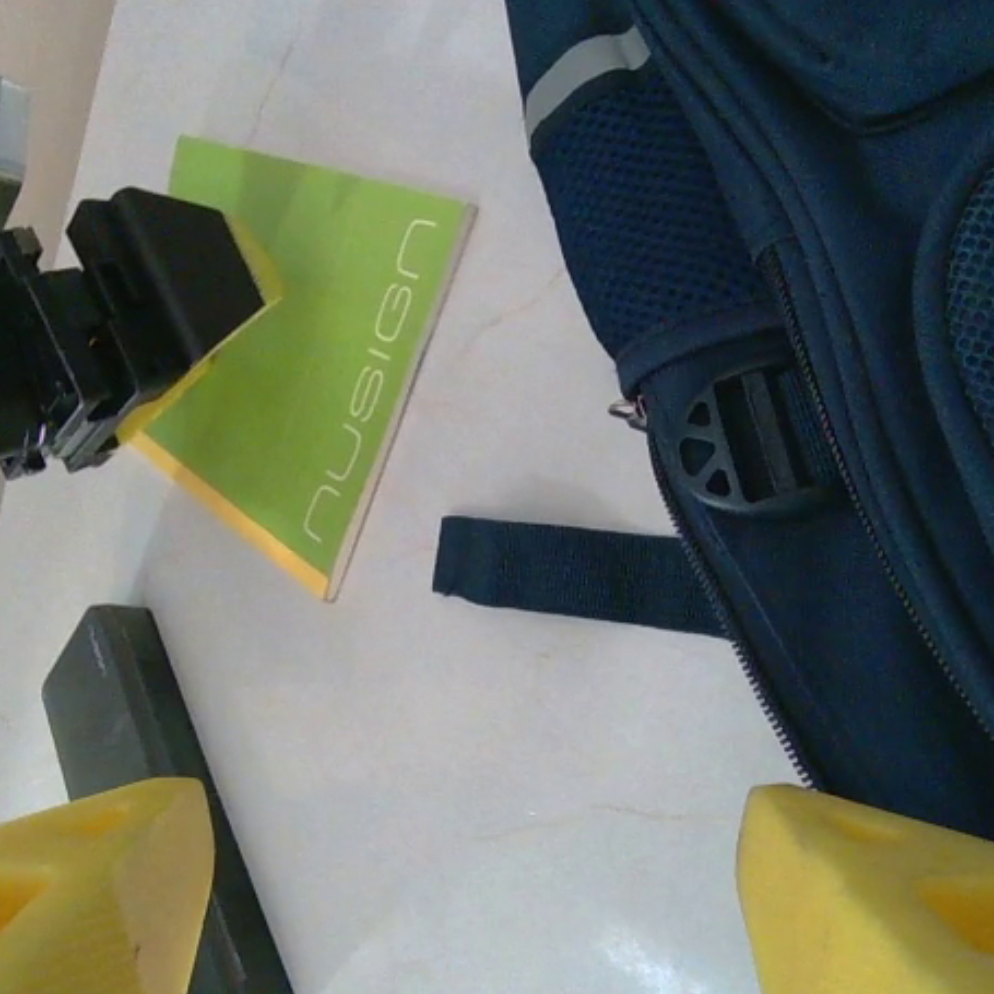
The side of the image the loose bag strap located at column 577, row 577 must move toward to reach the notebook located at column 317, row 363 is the left.
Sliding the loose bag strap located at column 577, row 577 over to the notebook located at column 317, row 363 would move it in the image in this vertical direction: up.
